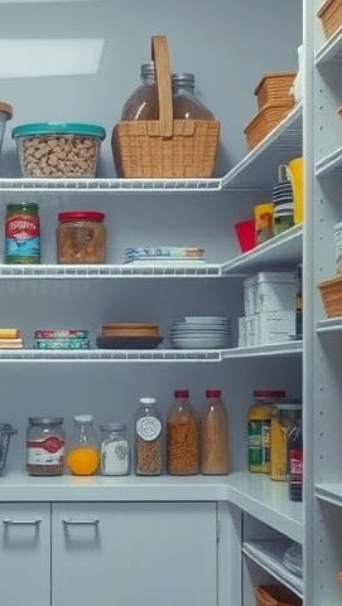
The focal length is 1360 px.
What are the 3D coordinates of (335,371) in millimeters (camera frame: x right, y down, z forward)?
(343, 143, 2862)

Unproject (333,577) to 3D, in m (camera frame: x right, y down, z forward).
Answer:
(0.34, 0.57, 2.83)

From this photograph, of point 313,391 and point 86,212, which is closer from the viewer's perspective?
point 313,391

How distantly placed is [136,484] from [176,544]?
8.2 inches

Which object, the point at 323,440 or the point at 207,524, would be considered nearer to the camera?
the point at 323,440

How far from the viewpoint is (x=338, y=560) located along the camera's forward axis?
284 cm

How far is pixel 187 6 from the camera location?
446cm

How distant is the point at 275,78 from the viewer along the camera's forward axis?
140 inches

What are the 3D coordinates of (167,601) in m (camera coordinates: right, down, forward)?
(-0.01, 0.86, 3.88)

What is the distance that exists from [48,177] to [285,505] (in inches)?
54.7

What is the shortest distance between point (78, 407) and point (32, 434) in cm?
24

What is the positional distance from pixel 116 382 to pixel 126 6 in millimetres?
1221

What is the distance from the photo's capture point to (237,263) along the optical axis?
12.7 ft

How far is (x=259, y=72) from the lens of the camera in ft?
14.7

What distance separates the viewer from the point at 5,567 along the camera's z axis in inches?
151

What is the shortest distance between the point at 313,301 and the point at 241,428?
5.20 ft

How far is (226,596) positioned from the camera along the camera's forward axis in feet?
12.8

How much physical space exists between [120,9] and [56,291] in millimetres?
941

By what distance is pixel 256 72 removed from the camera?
4.47m

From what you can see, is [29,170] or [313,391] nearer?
[313,391]

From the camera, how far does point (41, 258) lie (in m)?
4.31
